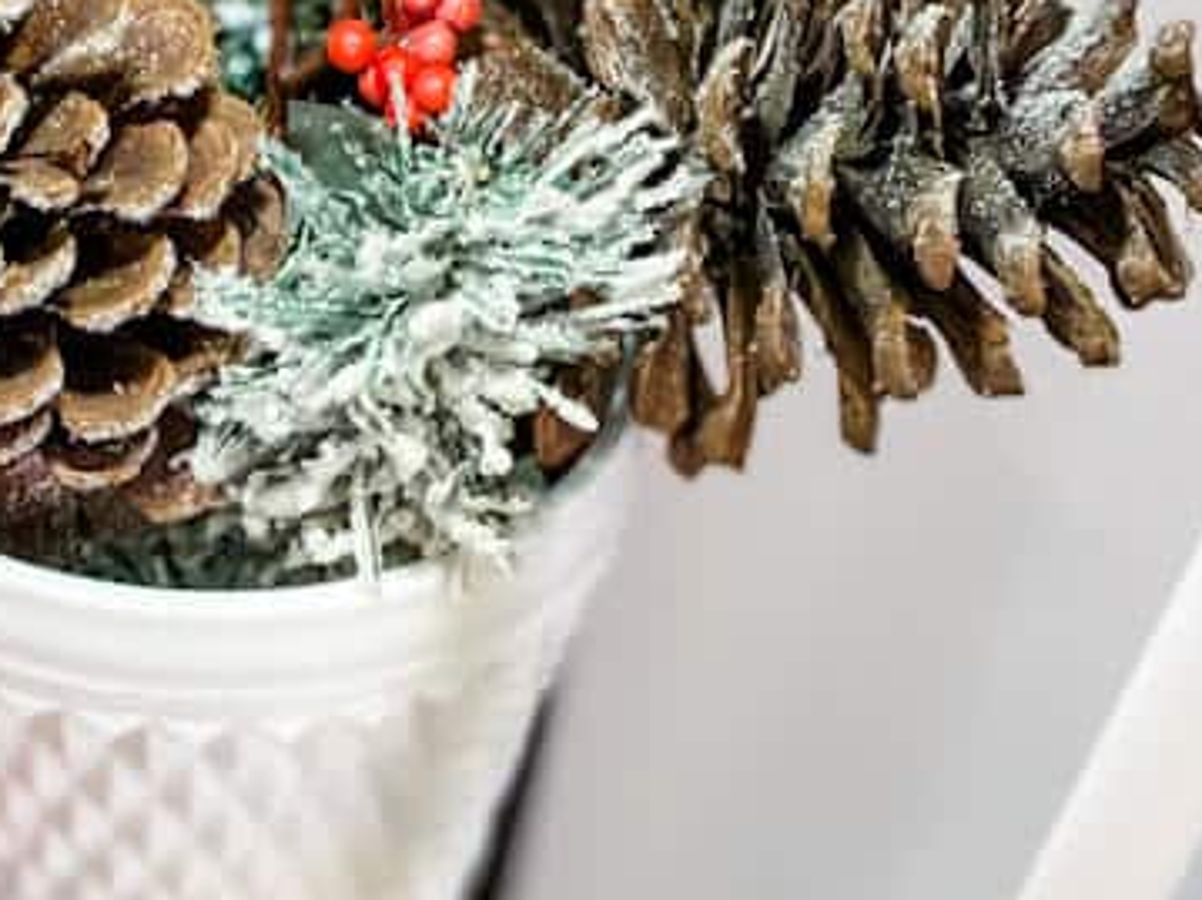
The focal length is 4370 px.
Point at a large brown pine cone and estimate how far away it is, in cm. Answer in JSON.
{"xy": [882, 138], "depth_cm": 56.2}
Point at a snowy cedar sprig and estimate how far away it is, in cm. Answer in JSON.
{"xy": [433, 326], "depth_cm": 55.7}
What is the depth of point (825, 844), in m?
0.754
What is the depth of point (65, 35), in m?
0.548
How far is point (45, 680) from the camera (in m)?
0.599
